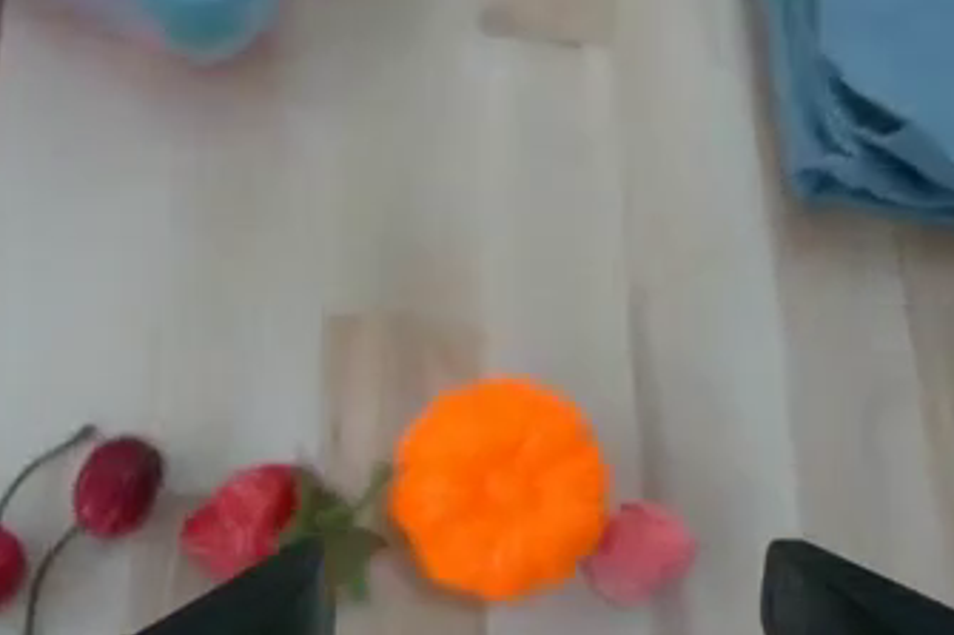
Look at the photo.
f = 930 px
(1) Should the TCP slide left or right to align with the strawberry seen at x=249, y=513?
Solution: For the strawberry seen at x=249, y=513, it's left.
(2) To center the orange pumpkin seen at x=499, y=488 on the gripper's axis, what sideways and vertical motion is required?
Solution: It's 0.4 cm left and 3.0 cm down in the gripper's frame.
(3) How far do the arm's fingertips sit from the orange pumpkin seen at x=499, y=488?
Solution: About 9.7 cm.
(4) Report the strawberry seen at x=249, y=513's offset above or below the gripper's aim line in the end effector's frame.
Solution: In the tool frame, the vertical correction needed to align with the strawberry seen at x=249, y=513 is 3.4 cm down.
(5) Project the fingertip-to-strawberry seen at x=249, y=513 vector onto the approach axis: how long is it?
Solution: Close to 8.7 cm.
